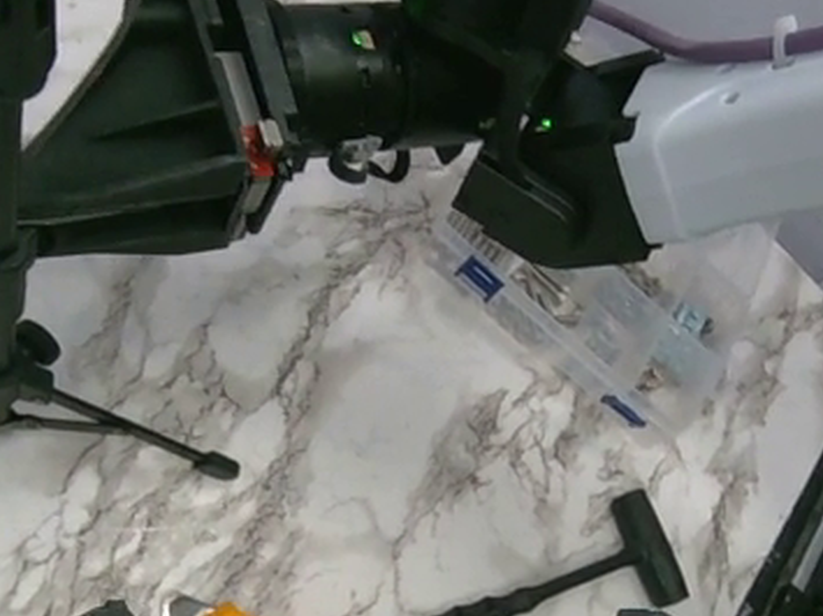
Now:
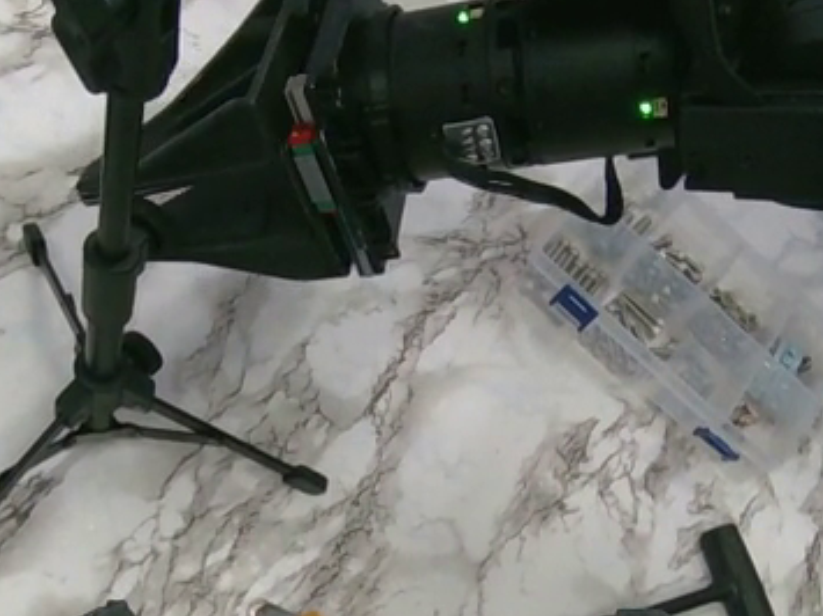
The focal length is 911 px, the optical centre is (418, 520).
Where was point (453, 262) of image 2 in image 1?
[355, 234]
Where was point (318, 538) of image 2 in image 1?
[230, 525]
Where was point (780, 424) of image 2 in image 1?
[684, 388]
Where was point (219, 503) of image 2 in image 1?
[125, 495]
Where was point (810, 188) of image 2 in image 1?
moved
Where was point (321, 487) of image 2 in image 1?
[232, 472]
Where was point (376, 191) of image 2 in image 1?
moved
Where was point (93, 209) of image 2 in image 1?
out of view
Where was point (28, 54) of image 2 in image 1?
out of view
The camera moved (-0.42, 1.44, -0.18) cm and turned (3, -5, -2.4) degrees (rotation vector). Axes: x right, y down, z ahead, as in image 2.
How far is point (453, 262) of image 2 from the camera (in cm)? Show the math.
Match in image 1: (355, 234)
Lens distortion: small
With the camera's turn undone = (355, 234) rotated by (-3, 5, 2.4) degrees = (446, 285)
Parallax in y = 285 - 262 = 23 px
Pixels from centre = 285 - 520 = -235 px
Depth = (focal length * move down - pixels from centre * move ahead) / parallax = (911 * 1.44 - (-235) * (-0.18)) / 23 = (1311.84 - 42.3) / 23 = 1269.54 / 23 = 55.2 cm
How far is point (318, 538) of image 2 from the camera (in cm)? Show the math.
Match in image 1: (230, 525)
Lens distortion: small
With the camera's turn undone = (230, 525) rotated by (-3, 5, 2.4) degrees = (310, 566)
Parallax in y = 566 - 538 = 28 px
Pixels from centre = 566 - 520 = 46 px
Depth = (focal length * move down - pixels from centre * move ahead) / parallax = (911 * 1.44 - 46 * (-0.18)) / 28 = (1311.84 - (-8.28)) / 28 = 1320.12 / 28 = 47.1 cm
